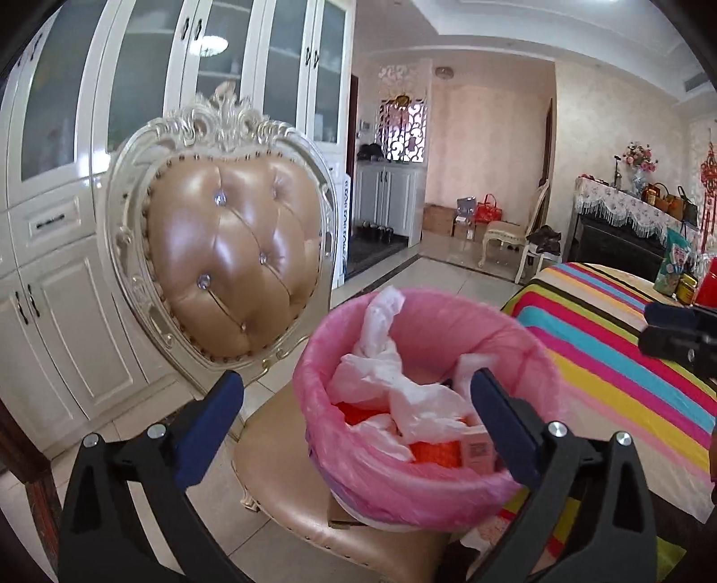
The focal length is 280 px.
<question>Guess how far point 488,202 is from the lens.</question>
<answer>Its depth is about 361cm.</answer>
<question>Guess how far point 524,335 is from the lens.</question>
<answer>Its depth is about 26cm.</answer>
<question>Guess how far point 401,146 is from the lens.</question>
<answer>Its depth is about 307cm.</answer>
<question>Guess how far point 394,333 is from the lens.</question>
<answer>Its depth is about 32cm.</answer>
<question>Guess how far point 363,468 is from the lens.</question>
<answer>Its depth is about 14cm.</answer>
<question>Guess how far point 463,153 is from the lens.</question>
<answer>Its depth is about 355cm.</answer>
